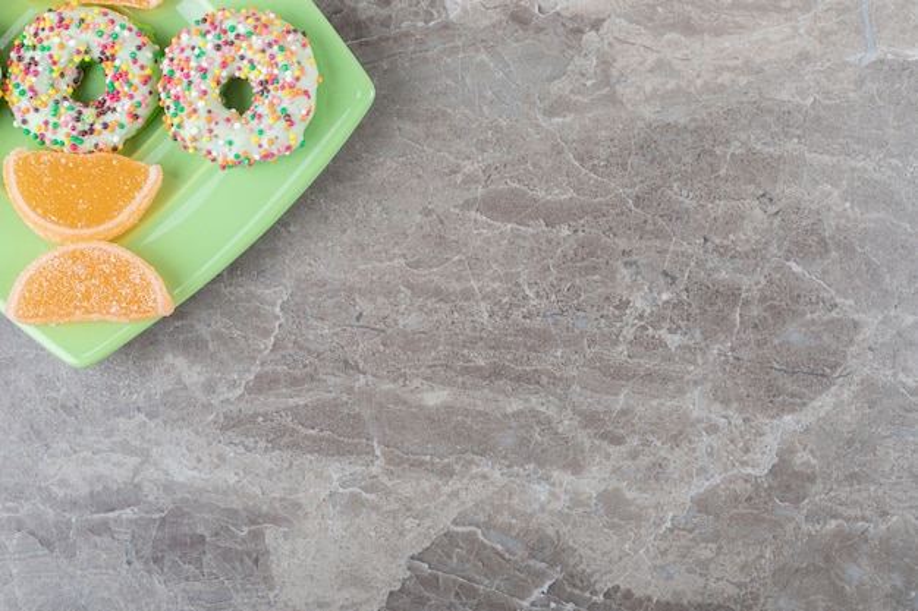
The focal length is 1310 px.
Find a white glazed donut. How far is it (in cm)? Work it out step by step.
Pixel: (250, 63)
Edges: (166, 125), (311, 49)
Size in pixels = √((311 - 166)² + (125 - 49)²) = 164 px
Actual size ≈ 5.7 cm
Distance from the camera = focal length × actual size / size in pixels = 1310 × 5.7 / 164 = 45.5 cm
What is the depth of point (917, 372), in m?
0.48
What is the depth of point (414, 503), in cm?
48.7
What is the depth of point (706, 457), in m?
0.48
